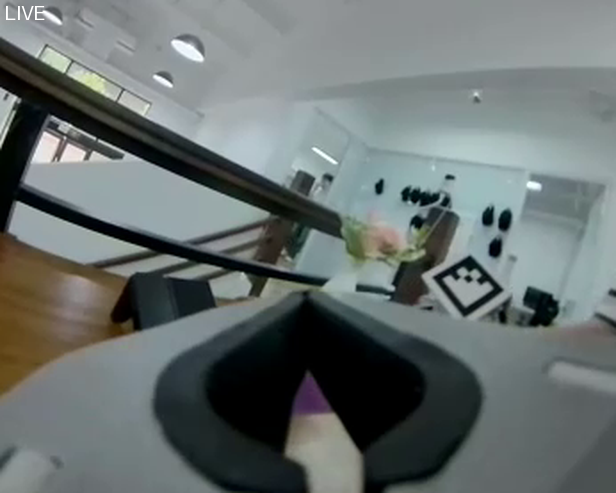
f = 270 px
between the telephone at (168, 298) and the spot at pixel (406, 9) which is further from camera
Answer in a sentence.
Looking at the telephone at (168, 298) and the spot at pixel (406, 9), the one further back is the spot at pixel (406, 9).

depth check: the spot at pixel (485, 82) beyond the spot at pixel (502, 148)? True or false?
false

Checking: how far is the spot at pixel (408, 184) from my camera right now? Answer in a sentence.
The spot at pixel (408, 184) is at a depth of 480 cm.

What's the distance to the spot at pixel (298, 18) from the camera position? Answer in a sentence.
The camera sees the spot at pixel (298, 18) at a depth of 348 cm.

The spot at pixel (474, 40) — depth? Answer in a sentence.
From the lens, the spot at pixel (474, 40) is about 171 cm away.

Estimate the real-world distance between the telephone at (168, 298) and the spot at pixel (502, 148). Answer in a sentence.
The straight-line distance between the telephone at (168, 298) and the spot at pixel (502, 148) is 497 cm.

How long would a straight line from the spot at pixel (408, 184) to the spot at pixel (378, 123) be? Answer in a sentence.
As the crow flies, the spot at pixel (408, 184) to the spot at pixel (378, 123) is 144 cm.

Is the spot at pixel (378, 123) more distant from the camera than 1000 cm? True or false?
false

